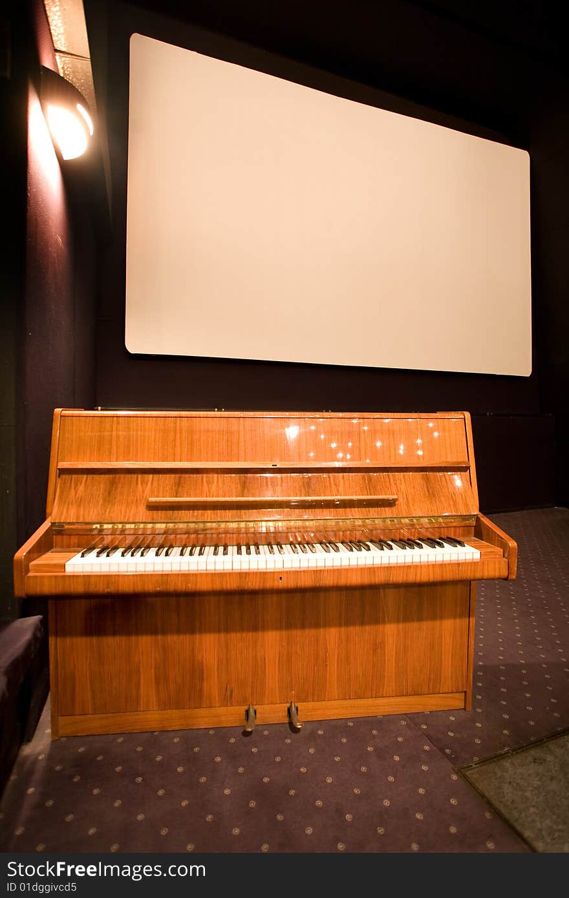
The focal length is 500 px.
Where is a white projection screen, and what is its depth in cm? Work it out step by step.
Pixel: (317, 228)
Endpoints: (129, 167), (529, 292)
Span in pixels = √((529 - 129)² + (292 - 167)²) = 419 px
True span ≈ 273.8 cm
Depth = focal length · true span / span in pixels = 500 · 273.8 / 419 = 326.7 cm
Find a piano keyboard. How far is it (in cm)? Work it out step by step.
Pixel: (267, 554)
Endpoints: (66, 565), (476, 550)
Span in pixels = √((476 - 66)² + (565 - 550)²) = 410 px
True span ≈ 114.9 cm
Depth = focal length · true span / span in pixels = 500 · 114.9 / 410 = 140.1 cm
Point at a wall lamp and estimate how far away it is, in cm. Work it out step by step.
Pixel: (66, 115)
Endpoints: (44, 66), (80, 156)
Span in pixels = √((80 - 44)² + (156 - 66)²) = 97 px
True span ≈ 34.0 cm
Depth = focal length · true span / span in pixels = 500 · 34.0 / 97 = 175.3 cm
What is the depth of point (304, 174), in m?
3.25
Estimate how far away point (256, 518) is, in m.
1.52
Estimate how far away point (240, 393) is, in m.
3.33
